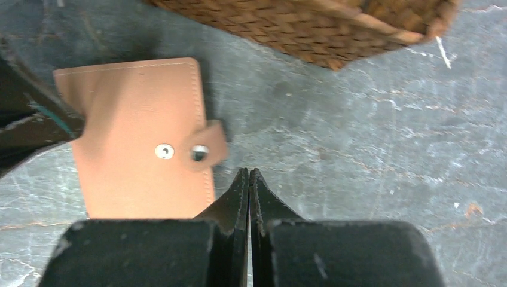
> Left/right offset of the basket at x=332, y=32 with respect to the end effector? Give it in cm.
right: 3.9 cm
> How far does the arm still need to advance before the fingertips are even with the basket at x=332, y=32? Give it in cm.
3.6 cm
